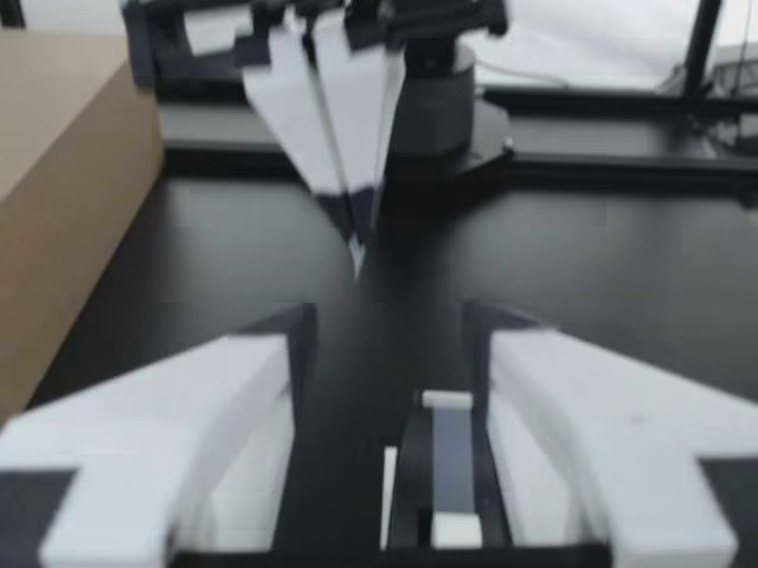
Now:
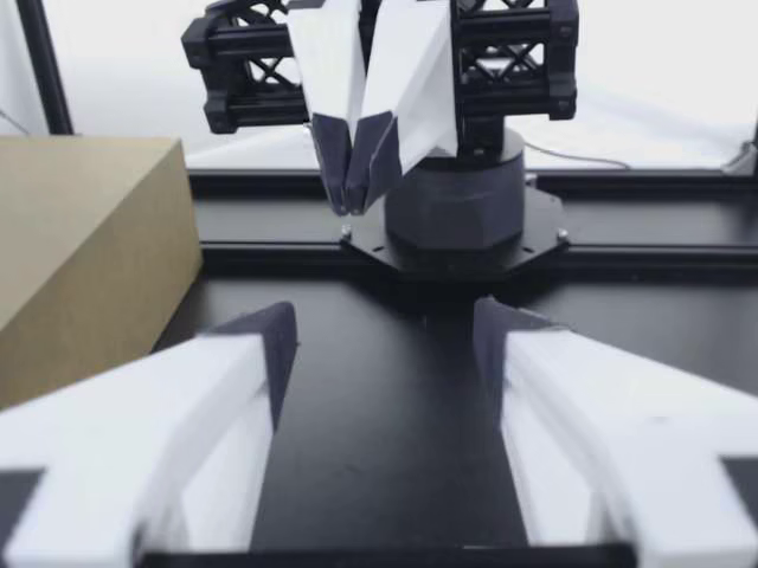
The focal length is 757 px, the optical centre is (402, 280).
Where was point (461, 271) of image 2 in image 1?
[415, 176]
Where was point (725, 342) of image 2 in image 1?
[650, 243]
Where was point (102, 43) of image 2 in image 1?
out of view
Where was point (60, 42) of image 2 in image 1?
out of view
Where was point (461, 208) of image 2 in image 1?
[416, 116]
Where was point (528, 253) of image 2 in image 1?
[477, 160]
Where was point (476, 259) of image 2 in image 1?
[429, 165]
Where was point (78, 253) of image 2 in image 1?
[60, 144]
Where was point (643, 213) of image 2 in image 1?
[581, 128]
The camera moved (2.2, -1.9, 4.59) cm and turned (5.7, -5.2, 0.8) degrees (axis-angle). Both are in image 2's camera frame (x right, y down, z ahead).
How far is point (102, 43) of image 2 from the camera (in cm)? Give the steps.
Same point in image 1: out of view, so can't triangulate
Estimated depth ≈ 78.4 cm
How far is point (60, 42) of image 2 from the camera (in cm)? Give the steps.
Same point in image 1: out of view, so can't triangulate
Estimated depth ≈ 77.6 cm
